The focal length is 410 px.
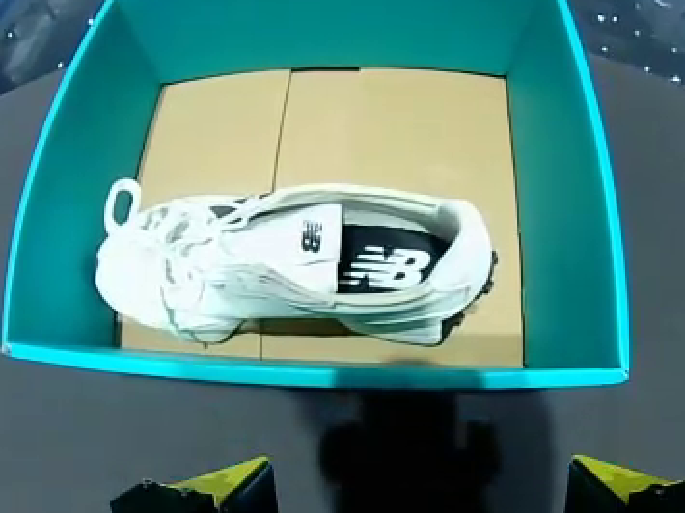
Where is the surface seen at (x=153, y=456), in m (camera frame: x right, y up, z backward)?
(-0.174, -0.162, -0.300)

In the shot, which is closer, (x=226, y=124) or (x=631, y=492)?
(x=631, y=492)

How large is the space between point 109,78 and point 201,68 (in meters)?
0.10

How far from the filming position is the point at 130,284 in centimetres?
26.3

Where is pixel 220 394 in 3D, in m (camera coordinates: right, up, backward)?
(-0.102, -0.107, -0.310)

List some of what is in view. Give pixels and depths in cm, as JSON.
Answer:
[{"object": "white shoe", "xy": [300, 261], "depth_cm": 22.8}]

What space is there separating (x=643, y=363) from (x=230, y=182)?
0.41 m

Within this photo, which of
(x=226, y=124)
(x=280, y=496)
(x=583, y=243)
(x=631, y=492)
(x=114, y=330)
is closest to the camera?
(x=631, y=492)

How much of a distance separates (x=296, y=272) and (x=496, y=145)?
0.23 metres

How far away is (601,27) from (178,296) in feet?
1.85

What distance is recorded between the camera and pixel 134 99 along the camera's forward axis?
34.1cm

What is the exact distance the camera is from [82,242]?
28.4cm

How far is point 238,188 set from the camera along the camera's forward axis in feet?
1.15

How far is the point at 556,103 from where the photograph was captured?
0.25 meters

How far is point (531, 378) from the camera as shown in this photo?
6.51 inches

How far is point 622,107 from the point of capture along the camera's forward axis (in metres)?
0.36

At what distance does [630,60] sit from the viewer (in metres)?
0.39

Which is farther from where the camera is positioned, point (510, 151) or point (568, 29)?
point (510, 151)
